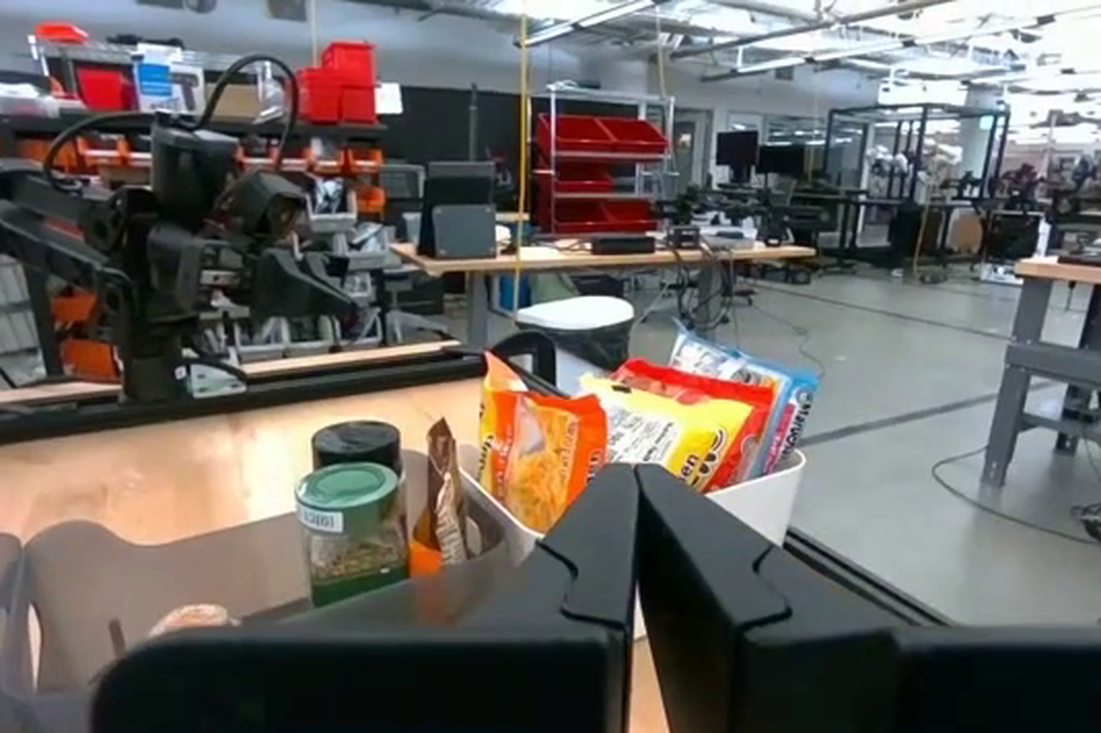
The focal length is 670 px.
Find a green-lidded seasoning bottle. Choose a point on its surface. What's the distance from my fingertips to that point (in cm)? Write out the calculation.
Where the fingertips would meet: at (629, 489), depth: about 10.9 cm
Green-lidded seasoning bottle: at (350, 528), depth: about 28.2 cm
Ahead = object depth - fingertip depth = 28.2 - 10.9 = 17.3 cm
Right of the fingertips: about -10.1 cm
Down from the fingertips: about 4.6 cm
Distance = sqrt(ahead^2 + right^2 + down^2) = sqrt(17.3^2 + (-10.1)^2 + 4.6^2) = 20.6 cm
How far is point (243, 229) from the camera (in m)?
0.56
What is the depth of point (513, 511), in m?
0.34
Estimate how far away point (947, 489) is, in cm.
245.3
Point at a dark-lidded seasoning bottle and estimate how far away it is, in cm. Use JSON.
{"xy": [357, 445], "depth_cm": 31.2}
